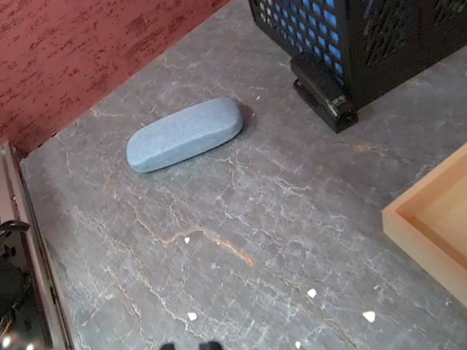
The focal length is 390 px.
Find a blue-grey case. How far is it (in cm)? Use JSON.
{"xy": [183, 134], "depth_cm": 49.1}
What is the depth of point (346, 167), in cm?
41.4
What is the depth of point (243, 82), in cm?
56.4
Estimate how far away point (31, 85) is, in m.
0.677
